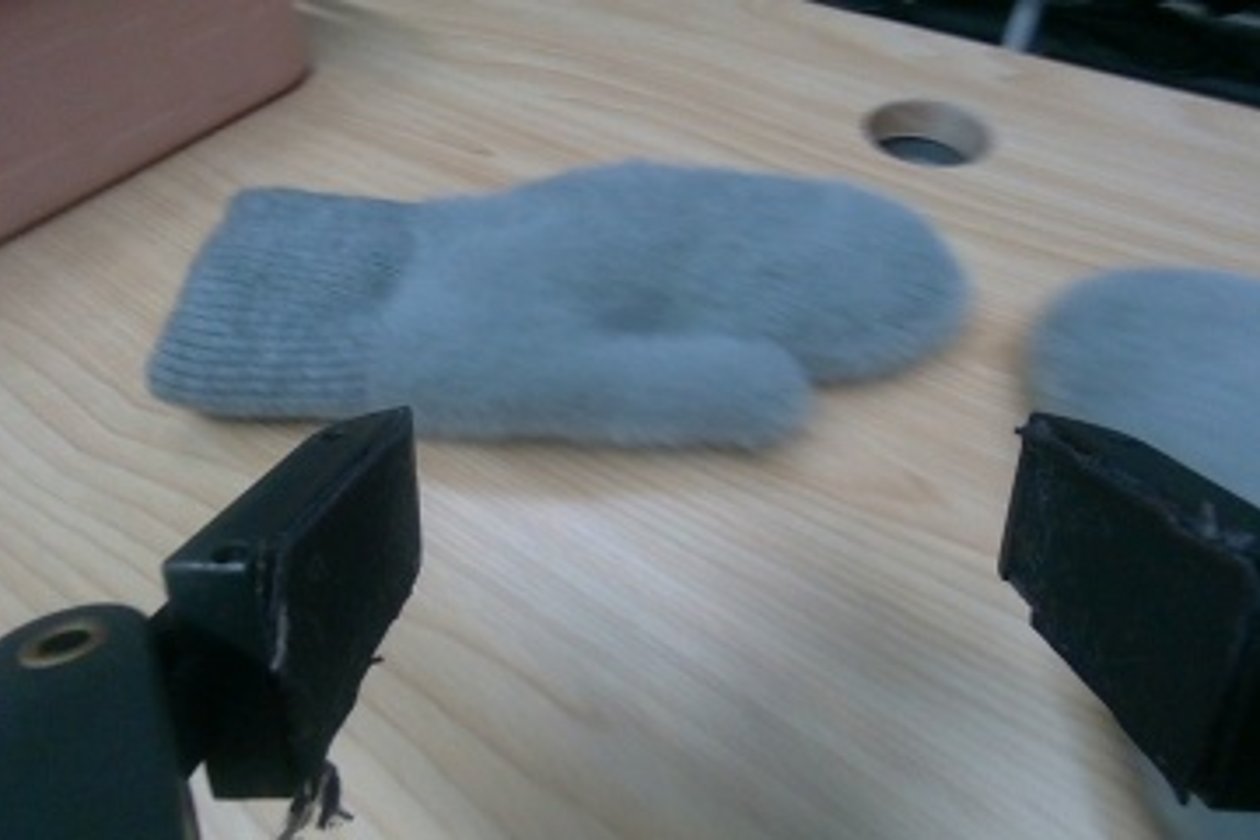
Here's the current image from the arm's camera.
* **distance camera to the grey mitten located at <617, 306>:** 20 cm
